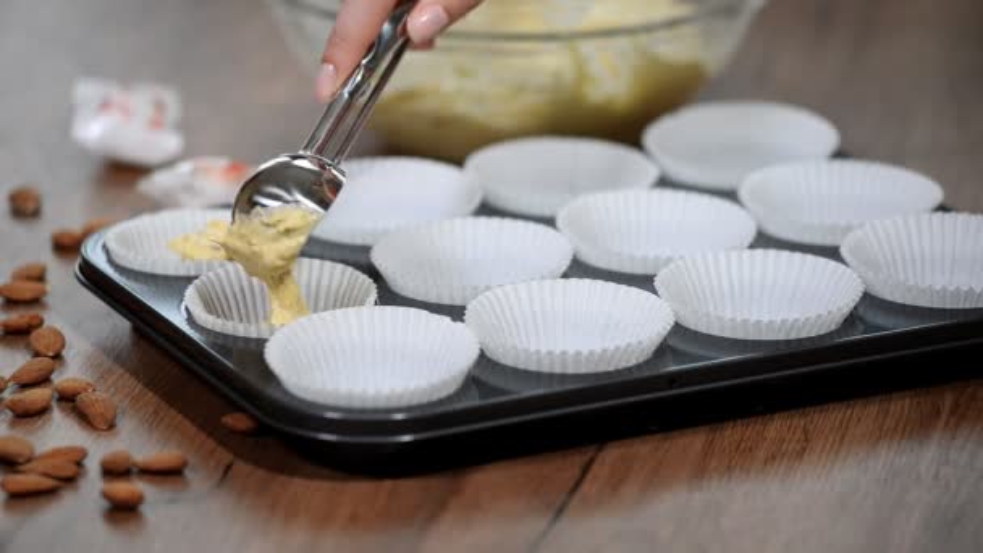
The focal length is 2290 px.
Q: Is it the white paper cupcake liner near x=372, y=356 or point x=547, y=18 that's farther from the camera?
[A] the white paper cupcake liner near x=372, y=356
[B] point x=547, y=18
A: [B] point x=547, y=18
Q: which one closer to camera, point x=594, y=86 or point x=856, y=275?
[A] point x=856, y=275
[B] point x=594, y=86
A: [A] point x=856, y=275
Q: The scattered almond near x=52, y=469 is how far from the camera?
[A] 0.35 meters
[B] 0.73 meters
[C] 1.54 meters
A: [B] 0.73 meters
